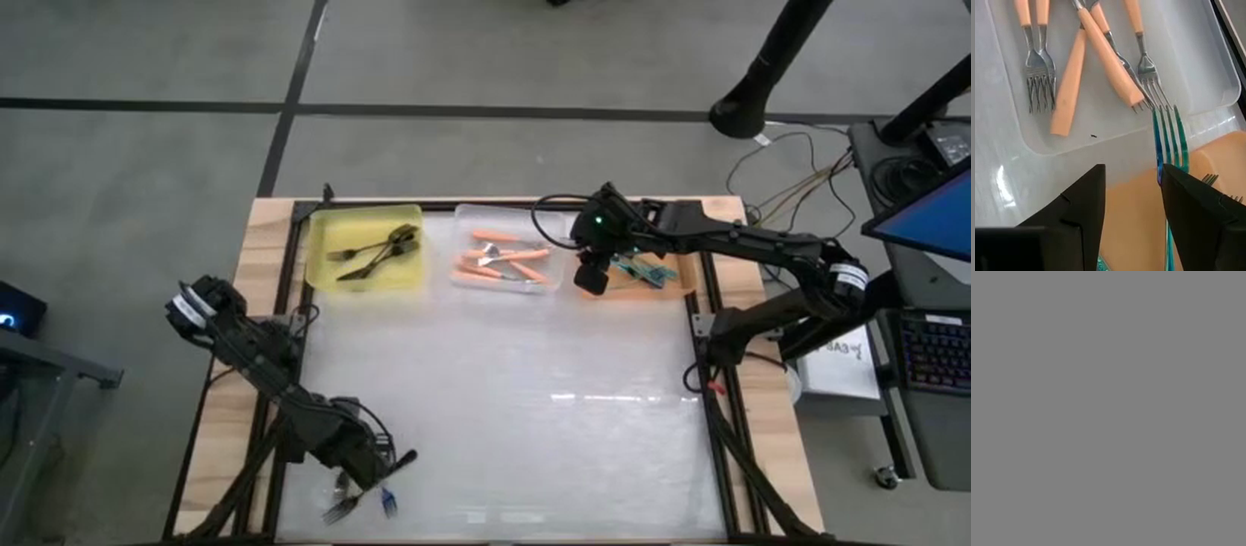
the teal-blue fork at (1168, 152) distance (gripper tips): 3 inches
